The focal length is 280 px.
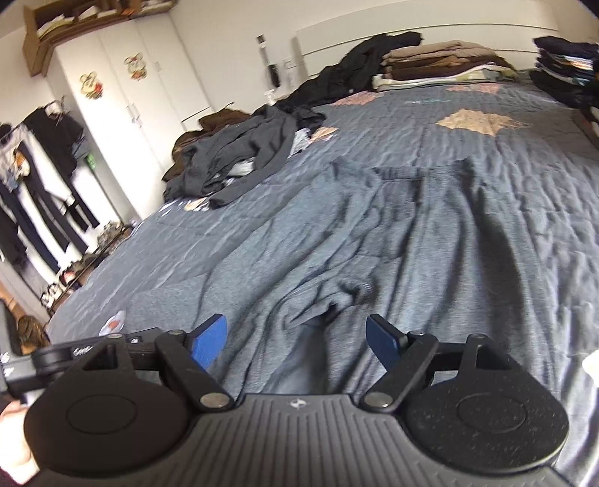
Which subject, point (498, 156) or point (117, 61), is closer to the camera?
point (498, 156)

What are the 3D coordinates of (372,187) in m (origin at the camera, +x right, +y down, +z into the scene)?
(0.116, -0.101, 0.411)

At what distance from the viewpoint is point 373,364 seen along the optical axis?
0.193 m

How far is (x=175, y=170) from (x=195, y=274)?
3.462ft

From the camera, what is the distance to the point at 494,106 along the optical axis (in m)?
0.608

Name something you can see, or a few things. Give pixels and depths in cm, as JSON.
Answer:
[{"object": "grey sweatpants", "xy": [422, 244], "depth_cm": 28.6}, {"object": "quilted bedspread", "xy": [467, 146], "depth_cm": 46.1}]

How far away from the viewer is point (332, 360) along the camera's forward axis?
0.209 meters

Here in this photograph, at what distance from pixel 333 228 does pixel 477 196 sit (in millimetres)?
199

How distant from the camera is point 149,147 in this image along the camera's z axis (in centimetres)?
188.1

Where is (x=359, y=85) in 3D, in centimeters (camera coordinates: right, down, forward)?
(30.4, -81.0, 116.0)

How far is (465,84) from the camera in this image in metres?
0.880

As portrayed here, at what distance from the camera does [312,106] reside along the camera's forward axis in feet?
4.234

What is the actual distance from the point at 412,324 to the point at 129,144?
2225mm

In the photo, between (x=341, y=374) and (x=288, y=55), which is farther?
(x=288, y=55)

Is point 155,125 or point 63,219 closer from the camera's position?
point 63,219

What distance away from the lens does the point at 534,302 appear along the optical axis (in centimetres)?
18.6

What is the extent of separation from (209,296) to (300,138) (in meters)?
0.573

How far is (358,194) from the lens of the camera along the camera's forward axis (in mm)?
401
